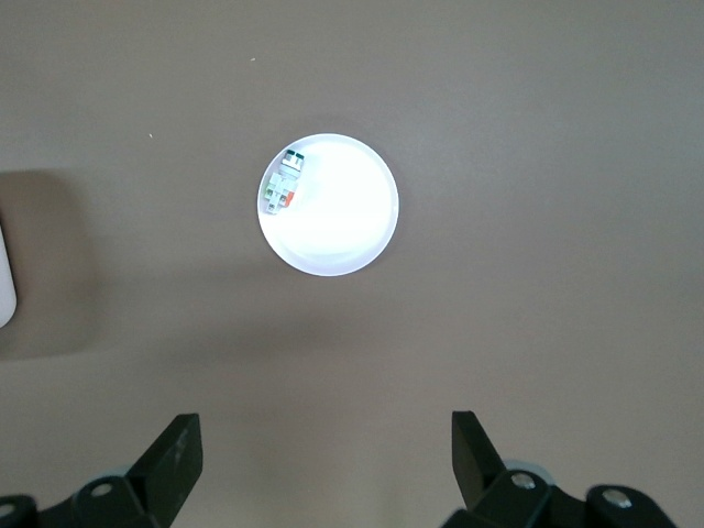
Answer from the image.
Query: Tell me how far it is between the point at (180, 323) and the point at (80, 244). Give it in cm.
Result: 17.3 centimetres
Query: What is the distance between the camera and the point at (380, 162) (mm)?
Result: 556 millimetres
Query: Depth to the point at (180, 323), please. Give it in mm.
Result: 597 millimetres
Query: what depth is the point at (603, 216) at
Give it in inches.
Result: 22.7 inches
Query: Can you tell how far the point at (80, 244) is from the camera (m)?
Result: 0.581 metres
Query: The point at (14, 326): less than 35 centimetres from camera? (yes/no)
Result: no
